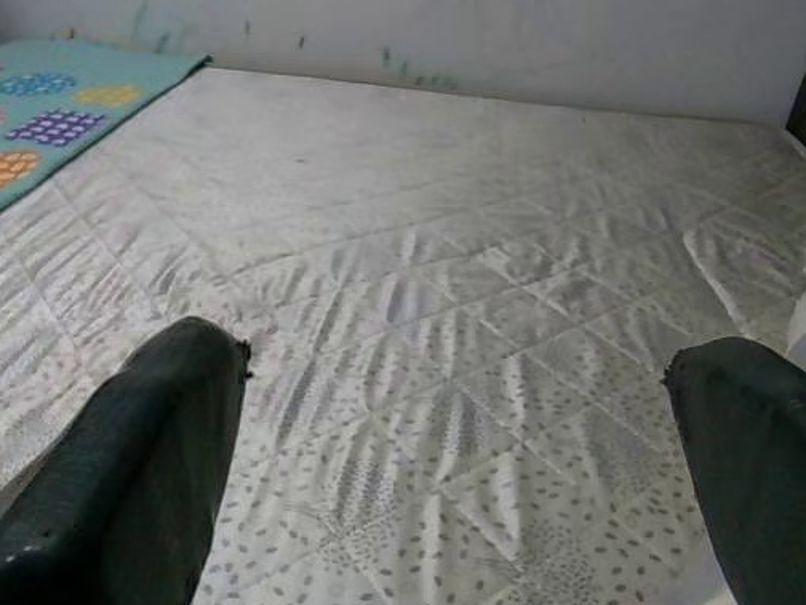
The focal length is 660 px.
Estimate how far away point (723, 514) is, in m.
0.089
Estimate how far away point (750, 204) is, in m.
1.036
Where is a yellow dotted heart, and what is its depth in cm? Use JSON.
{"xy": [112, 96], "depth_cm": 119.7}
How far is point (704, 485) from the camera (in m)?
0.095
